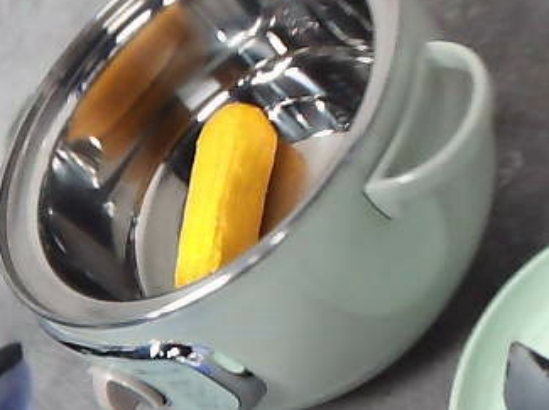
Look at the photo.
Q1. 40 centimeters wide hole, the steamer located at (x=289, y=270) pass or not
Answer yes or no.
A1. yes

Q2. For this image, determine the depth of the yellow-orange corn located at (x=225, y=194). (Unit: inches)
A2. around 15.4 inches

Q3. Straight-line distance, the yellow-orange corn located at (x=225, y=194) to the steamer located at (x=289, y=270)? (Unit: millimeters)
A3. around 104 millimeters

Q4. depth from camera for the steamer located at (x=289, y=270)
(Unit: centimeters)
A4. around 29.7 centimeters

